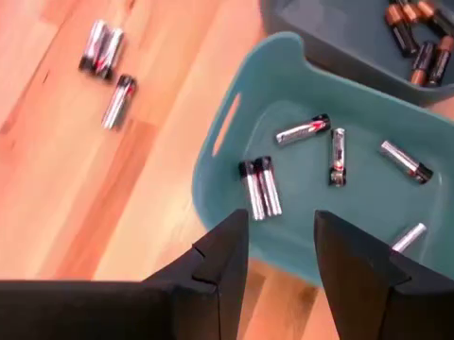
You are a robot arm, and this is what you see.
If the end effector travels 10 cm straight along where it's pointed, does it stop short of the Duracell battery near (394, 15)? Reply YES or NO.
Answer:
YES
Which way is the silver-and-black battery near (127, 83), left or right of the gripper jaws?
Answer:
Left
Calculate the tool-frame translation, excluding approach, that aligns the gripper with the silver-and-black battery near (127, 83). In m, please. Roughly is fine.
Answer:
0.12 m left / 0.04 m up
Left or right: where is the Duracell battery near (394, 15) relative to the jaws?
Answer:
Right
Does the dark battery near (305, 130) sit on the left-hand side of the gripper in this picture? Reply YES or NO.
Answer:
NO
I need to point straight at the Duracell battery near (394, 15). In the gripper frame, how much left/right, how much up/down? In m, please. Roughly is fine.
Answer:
0.12 m right / 0.10 m up
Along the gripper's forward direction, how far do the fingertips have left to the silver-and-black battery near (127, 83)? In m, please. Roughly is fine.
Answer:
0.18 m
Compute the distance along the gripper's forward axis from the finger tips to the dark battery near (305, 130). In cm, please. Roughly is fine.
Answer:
16 cm
